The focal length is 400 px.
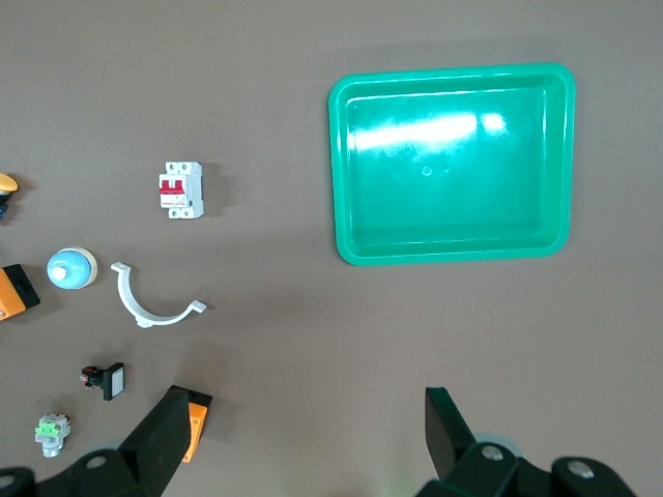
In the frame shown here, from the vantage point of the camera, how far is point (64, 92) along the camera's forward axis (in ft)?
1.88

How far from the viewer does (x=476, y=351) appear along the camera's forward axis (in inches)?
24.90

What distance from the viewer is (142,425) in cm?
12.3

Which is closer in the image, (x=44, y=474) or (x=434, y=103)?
(x=434, y=103)

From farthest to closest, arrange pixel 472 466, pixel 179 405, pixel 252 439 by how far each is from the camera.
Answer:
pixel 252 439 > pixel 179 405 > pixel 472 466

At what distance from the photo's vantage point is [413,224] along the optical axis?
0.60m

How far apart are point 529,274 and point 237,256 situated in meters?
0.45

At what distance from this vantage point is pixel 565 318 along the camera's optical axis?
619mm

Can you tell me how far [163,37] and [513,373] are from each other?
72.8 centimetres

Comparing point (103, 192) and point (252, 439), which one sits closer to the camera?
point (103, 192)

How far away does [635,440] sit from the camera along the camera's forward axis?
65.5 centimetres

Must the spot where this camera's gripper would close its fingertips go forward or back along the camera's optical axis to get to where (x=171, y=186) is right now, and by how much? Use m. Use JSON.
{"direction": "forward", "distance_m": 0.368}

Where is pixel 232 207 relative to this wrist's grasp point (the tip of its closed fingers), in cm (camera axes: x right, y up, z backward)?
(-14.1, 12.3, -43.6)

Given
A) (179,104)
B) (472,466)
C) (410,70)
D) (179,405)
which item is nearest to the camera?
(472,466)

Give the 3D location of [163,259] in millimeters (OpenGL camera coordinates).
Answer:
(-264, -14, -617)

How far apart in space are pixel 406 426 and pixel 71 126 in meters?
0.70

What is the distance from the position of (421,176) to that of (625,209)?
307 millimetres

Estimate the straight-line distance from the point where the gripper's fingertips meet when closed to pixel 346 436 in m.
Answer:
0.56

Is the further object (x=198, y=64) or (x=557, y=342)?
(x=557, y=342)

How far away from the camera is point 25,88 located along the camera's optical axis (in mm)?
575

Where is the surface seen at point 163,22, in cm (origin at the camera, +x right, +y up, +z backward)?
(-23.8, 31.8, -55.4)

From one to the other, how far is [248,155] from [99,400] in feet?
1.57

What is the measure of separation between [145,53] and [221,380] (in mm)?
507

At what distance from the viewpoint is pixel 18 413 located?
0.67 meters

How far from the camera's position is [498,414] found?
0.65m

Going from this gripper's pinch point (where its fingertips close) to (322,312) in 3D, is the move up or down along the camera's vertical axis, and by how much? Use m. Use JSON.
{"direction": "down", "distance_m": 0.037}

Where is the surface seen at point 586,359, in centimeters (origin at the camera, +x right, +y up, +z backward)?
(40.2, -17.4, -63.1)
